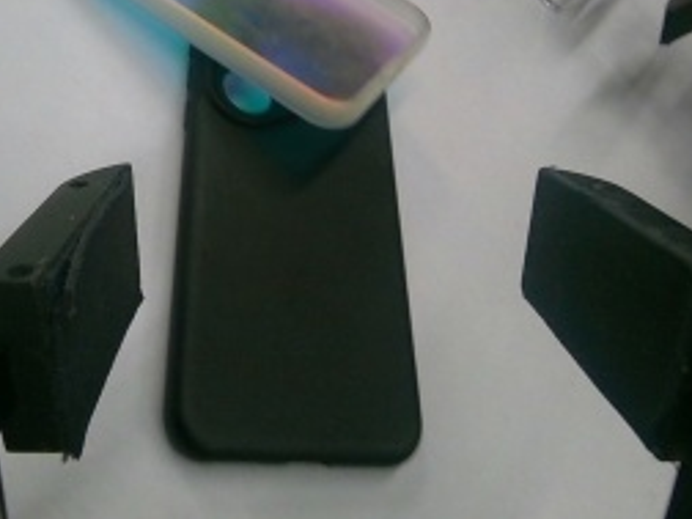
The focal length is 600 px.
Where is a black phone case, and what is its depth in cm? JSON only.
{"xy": [289, 355], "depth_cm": 17.0}
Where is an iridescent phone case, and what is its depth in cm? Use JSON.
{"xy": [297, 23], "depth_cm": 22.3}
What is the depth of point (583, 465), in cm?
20.9
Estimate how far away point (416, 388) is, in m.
0.18
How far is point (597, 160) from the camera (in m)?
0.29
